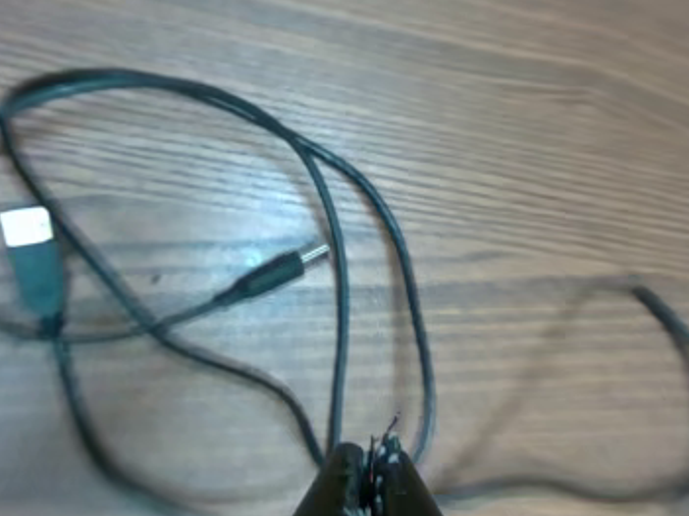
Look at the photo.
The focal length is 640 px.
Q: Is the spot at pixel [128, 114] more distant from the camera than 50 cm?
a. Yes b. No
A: b
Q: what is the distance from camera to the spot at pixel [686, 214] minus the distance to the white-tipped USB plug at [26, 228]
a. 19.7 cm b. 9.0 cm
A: b
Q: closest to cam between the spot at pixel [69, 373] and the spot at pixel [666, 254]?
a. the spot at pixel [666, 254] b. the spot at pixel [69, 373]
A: b
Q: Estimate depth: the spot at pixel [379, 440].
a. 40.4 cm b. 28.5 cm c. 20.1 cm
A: b
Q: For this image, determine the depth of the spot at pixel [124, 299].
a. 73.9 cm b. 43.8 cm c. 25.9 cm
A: c
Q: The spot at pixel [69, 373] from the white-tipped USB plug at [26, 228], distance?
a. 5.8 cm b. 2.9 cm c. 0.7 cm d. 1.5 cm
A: a
